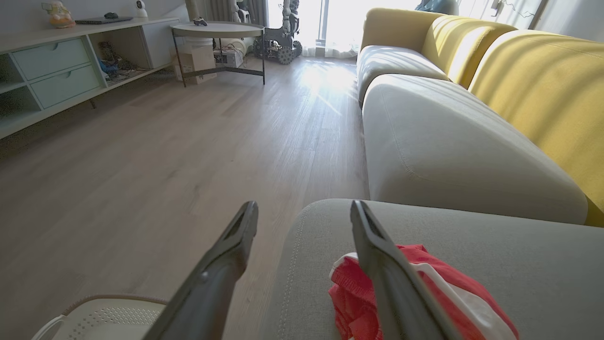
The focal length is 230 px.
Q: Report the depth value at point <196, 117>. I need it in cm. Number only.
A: 164.0
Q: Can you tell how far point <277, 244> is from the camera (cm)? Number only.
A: 83.5
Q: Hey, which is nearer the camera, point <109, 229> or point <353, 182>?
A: point <109, 229>
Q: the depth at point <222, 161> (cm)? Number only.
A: 123.3
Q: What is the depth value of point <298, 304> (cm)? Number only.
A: 35.1
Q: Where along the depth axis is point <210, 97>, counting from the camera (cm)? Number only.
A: 194.8
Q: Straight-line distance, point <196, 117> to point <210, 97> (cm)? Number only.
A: 38.6
